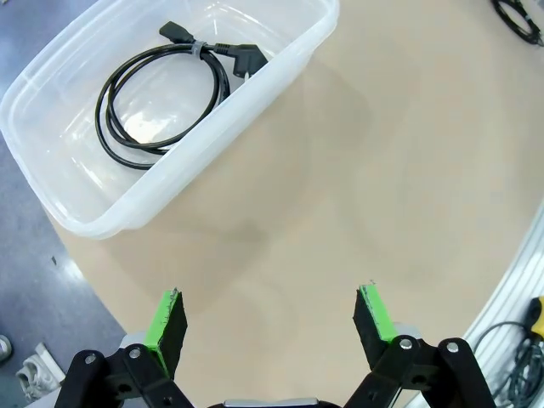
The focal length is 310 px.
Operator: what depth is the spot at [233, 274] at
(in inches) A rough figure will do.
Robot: About 12in.
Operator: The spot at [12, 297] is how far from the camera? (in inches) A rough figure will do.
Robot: Close to 43in.
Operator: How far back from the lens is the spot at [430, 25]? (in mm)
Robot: 398mm from the camera.
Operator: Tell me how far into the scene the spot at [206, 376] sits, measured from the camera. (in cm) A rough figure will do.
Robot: 29cm, roughly.
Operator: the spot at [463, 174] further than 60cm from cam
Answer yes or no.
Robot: no
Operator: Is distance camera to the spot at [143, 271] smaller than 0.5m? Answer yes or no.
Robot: yes
